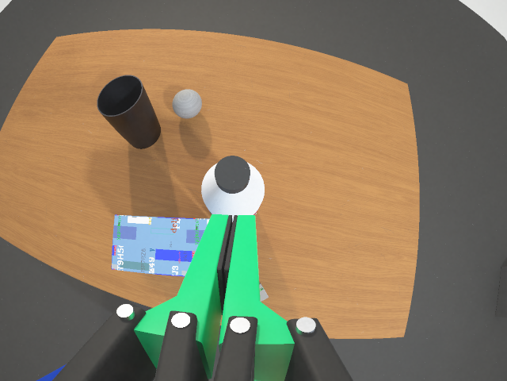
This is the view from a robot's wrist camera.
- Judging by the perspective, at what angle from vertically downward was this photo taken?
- 15°
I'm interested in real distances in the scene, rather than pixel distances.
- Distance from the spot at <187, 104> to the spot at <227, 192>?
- 22 centimeters
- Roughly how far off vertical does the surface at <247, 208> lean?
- 30°
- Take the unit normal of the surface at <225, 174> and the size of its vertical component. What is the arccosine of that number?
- 0°
